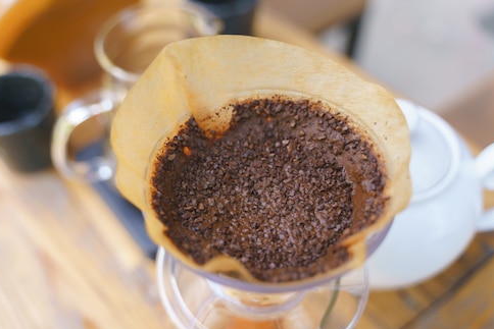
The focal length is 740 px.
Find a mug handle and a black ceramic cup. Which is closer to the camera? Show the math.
Mug handle: pixel (64, 133), depth ≈ 49.1 cm
Black ceramic cup: pixel (15, 117), depth ≈ 54.5 cm
Depths: 49.1 < 54.5
Closer to the camera: mug handle
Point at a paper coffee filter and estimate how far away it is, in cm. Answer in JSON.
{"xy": [246, 78], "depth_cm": 35.9}
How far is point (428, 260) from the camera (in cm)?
42.4
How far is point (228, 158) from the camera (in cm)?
36.9
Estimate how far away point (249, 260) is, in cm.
34.0
